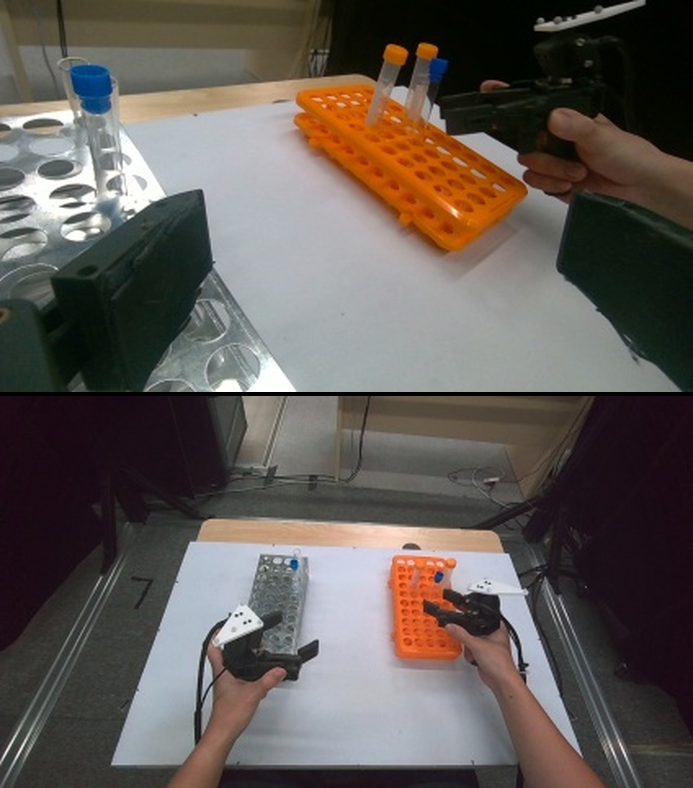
### What's nearer the camera in this picture, the metal rack seen at (49, 188) or pixel (353, 298)?
metal rack seen at (49, 188)

### Can you tell if pixel (564, 128) is closer to the camera than pixel (190, 22)?
Yes.

### From where the camera is, is pixel (431, 37) the more distant one compared to pixel (494, 198)?
Yes.

### Pixel (595, 322) — depth, in mm? Number only.
298

### Pixel (182, 120) — depth, in mm? Number only.
383

